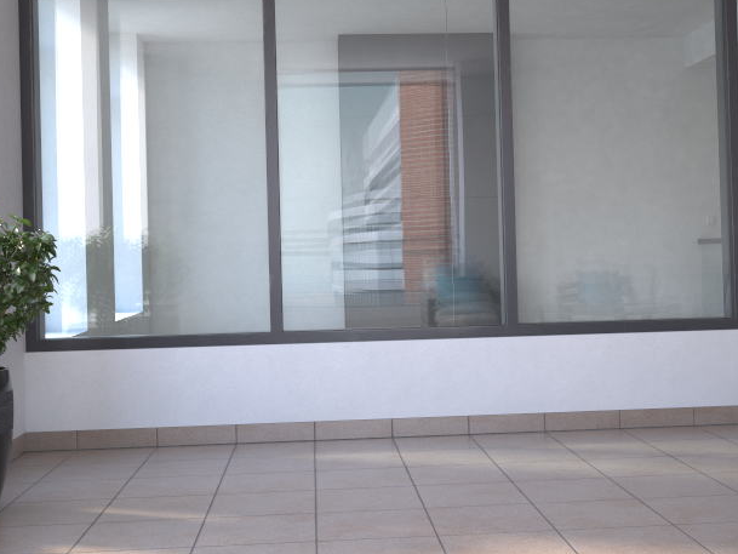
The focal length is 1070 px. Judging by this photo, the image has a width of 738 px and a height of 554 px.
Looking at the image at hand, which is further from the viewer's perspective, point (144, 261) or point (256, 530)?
point (144, 261)

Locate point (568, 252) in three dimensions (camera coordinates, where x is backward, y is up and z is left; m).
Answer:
(-5.68, 0.13, -1.06)

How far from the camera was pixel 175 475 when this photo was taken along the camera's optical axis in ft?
15.6

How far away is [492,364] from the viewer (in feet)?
18.4

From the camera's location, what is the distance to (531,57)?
18.6 feet

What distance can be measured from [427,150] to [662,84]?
132cm

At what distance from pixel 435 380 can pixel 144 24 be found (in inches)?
93.6

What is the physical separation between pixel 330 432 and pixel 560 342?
129cm

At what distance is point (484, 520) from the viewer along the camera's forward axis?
12.4 feet

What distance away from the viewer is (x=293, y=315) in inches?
221

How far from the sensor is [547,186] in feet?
18.6

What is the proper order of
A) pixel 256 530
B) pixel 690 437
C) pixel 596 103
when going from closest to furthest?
pixel 256 530
pixel 690 437
pixel 596 103

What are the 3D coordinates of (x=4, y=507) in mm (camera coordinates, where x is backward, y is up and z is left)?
(-4225, -891, 1413)

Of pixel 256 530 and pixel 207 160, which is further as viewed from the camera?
pixel 207 160

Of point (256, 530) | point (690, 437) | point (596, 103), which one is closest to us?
point (256, 530)

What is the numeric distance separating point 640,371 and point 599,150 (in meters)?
1.19

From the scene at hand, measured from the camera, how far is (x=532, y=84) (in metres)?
5.66

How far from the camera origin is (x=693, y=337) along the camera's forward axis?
566 centimetres

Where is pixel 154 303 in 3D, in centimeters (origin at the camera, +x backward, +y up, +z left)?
(-557, -14, 110)

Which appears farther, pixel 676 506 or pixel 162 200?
pixel 162 200

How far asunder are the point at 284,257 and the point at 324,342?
0.49 m

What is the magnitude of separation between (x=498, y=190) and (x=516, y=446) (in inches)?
53.2

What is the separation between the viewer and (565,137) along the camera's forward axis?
18.6 ft
